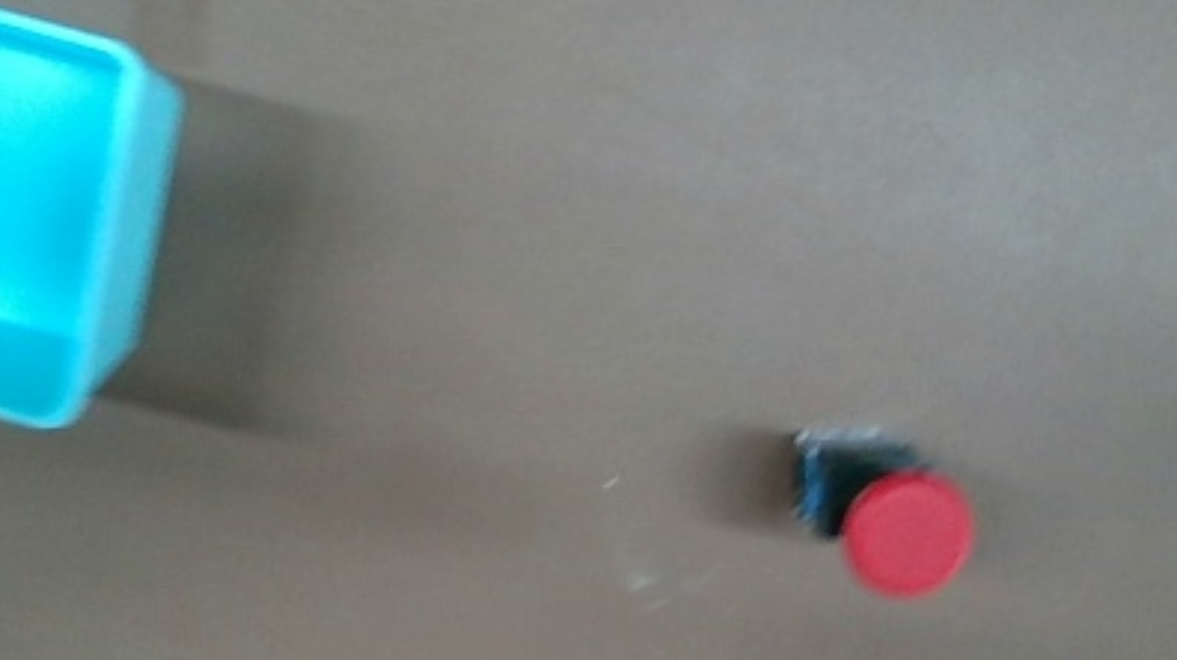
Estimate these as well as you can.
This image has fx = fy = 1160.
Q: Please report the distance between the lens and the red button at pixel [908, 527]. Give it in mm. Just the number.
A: 358
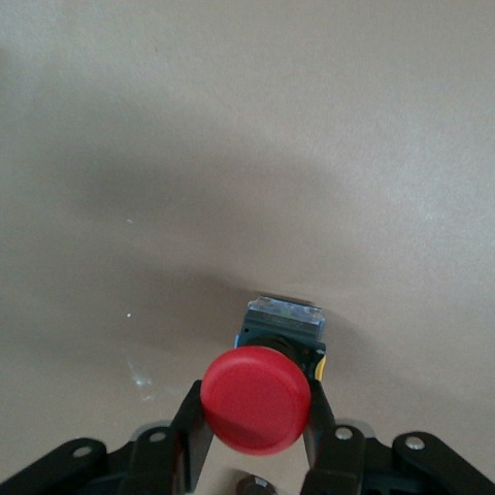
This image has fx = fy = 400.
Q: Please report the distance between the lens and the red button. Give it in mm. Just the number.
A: 133
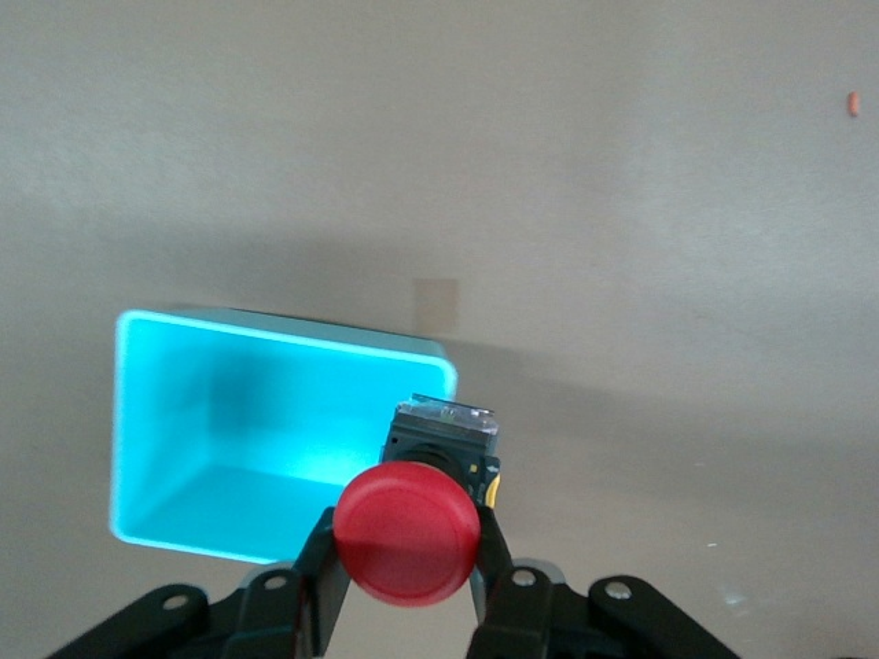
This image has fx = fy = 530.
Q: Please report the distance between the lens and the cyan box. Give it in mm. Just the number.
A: 313
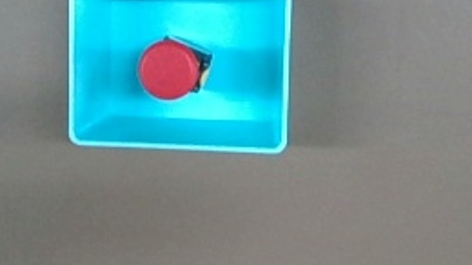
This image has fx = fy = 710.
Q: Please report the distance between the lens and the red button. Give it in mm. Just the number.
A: 453
